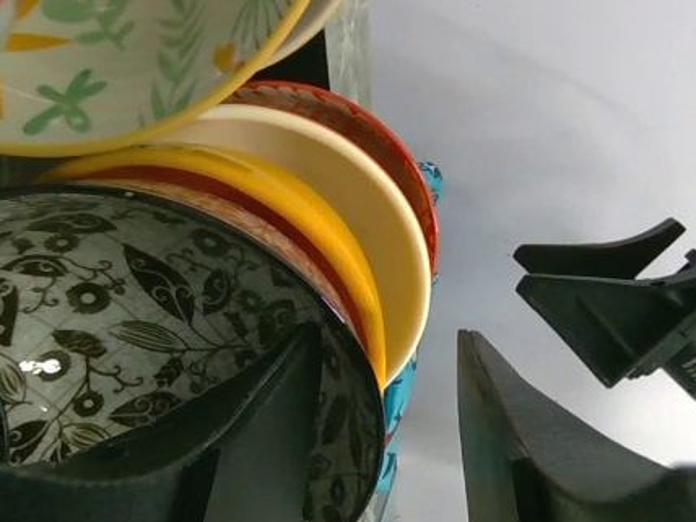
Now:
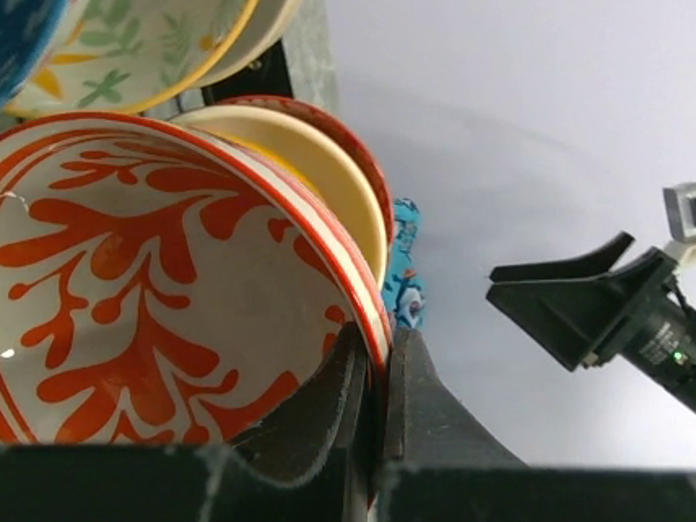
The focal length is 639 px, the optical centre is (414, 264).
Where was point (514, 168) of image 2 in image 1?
[551, 121]
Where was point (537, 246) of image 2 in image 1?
[564, 208]
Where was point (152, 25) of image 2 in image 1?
out of view
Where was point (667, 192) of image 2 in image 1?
out of view
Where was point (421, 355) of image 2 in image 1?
on the gripper
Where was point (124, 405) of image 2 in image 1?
out of view
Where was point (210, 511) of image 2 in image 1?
on the gripper
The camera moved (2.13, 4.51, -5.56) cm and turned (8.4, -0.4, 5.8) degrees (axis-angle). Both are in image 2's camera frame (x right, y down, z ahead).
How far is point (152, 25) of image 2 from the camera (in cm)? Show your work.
Match in image 1: out of view, so can't triangulate
Estimated depth ≈ 20.5 cm
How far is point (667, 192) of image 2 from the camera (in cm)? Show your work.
Match in image 1: out of view, so can't triangulate
Estimated depth ≈ 48.4 cm
